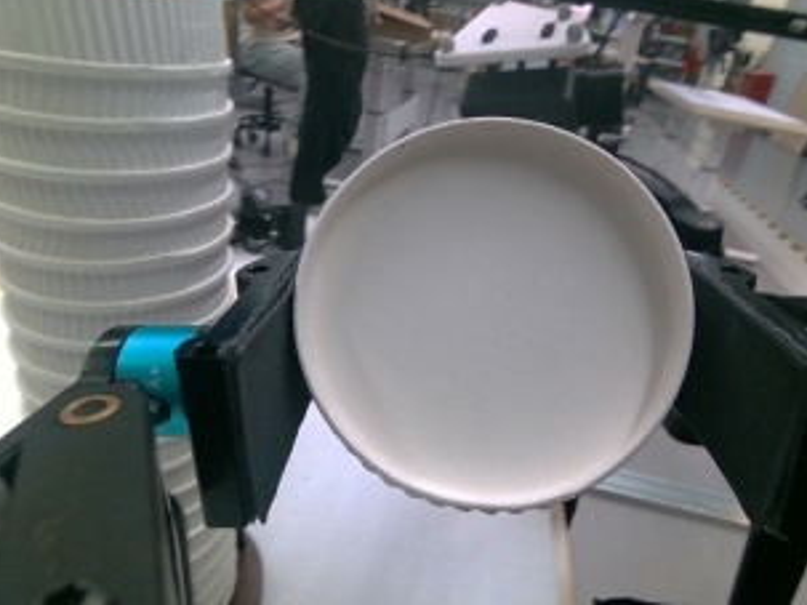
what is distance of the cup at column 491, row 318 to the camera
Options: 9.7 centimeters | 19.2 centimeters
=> 9.7 centimeters
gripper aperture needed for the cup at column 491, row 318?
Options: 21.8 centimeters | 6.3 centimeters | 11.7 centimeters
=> 6.3 centimeters
